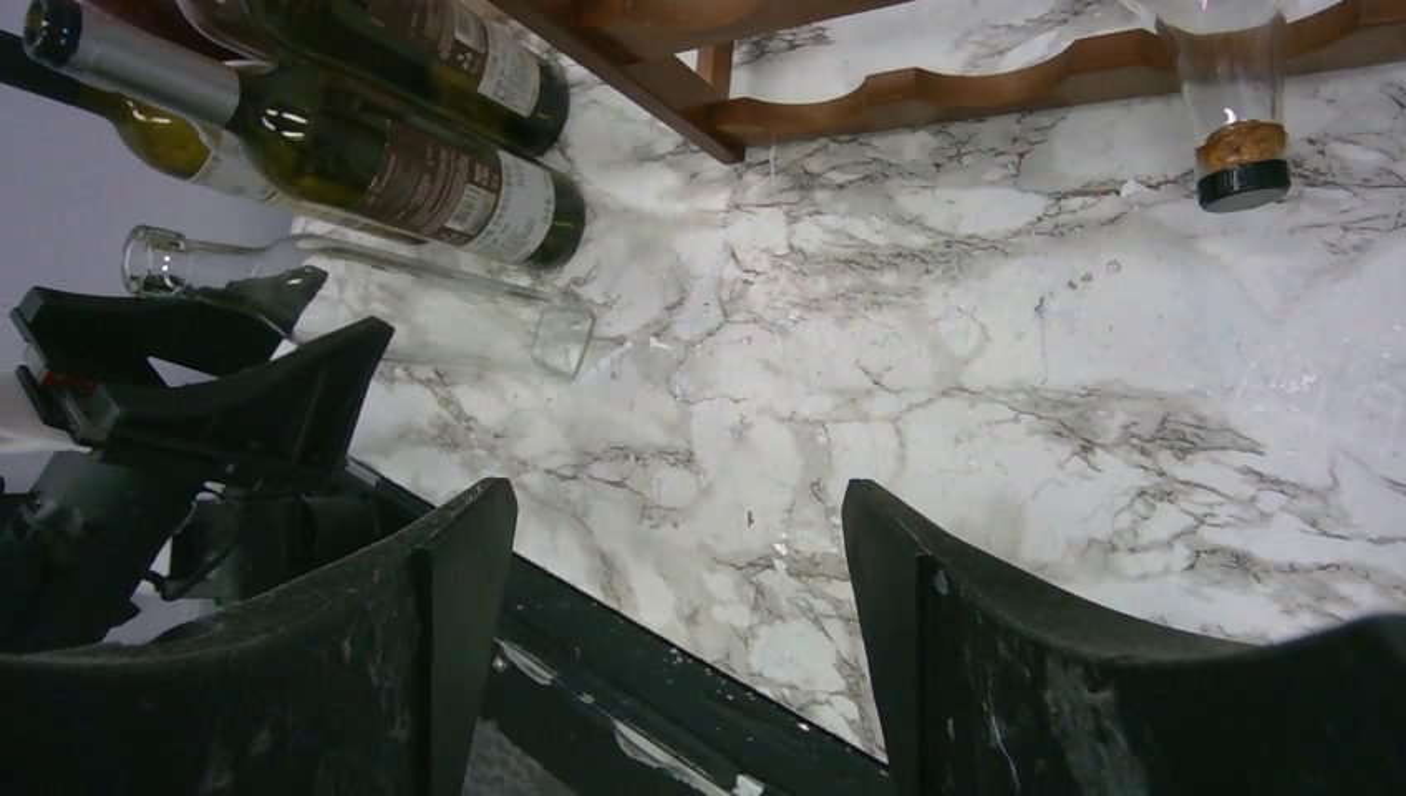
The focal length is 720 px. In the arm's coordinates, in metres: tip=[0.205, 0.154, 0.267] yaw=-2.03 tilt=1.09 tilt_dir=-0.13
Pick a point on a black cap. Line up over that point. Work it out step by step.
Black cap: pixel (1242, 186)
Spot straight below the gripper: (965, 493)
Error right in the image ≈ 0.120 m
Error up in the image ≈ 0.112 m
Image right, in the arm's axes = (cos(yaw), sin(yaw)) = (cos(-2.03), sin(-2.03)) = (-0.443, -0.896)
Image up, in the arm's axes = (-sin(yaw), cos(yaw)) = (0.896, -0.443)
Move = error right * image right + error up * image up = 0.120 * (-0.443, -0.896) + 0.112 * (0.896, -0.443) = (0.047, -0.157) m
Goal = tip + move = (0.205, 0.154) + (0.047, -0.157) = (0.252, -0.003) m
Length of the move = sqrt(0.047^2 + (-0.157)^2) = 0.164 m
Already lined up (within 0.02 m)? 0.164 >= 0.02, so no
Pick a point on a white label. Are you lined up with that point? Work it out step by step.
White label: pixel (509, 239)
Spot straight below the gripper: (965, 493)
Error right in the image ≈ -0.262 m
Error up in the image ≈ 0.164 m
Image right, in the arm's axes = (cos(yaw), sin(yaw)) = (cos(-2.03), sin(-2.03)) = (-0.443, -0.896)
Image up, in the arm's axes = (-sin(yaw), cos(yaw)) = (0.896, -0.443)
Move = error right * image right + error up * image up = -0.262 * (-0.443, -0.896) + 0.164 * (0.896, -0.443) = (0.263, 0.162) m
Goal = tip + move = (0.205, 0.154) + (0.263, 0.162) = (0.468, 0.316) m
Length of the move = sqrt(0.263^2 + 0.162^2) = 0.309 m
Lined up (within 0.02 m)? 0.309 >= 0.02, so no
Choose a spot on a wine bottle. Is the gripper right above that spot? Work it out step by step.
Wine bottle: pixel (421, 178)
Spot straight below the gripper: (965, 493)
Error right in the image ≈ -0.247 m
Error up in the image ≈ 0.173 m
Image right, in the arm's axes = (cos(yaw), sin(yaw)) = (cos(-2.03), sin(-2.03)) = (-0.443, -0.896)
Image up, in the arm's axes = (-sin(yaw), cos(yaw)) = (0.896, -0.443)
Move = error right * image right + error up * image up = -0.247 * (-0.443, -0.896) + 0.173 * (0.896, -0.443) = (0.264, 0.145) m
Goal = tip + move = (0.205, 0.154) + (0.264, 0.145) = (0.469, 0.299) m
Length of the move = sqrt(0.264^2 + 0.145^2) = 0.301 m
Lined up (within 0.02 m)? 0.301 >= 0.02, so no
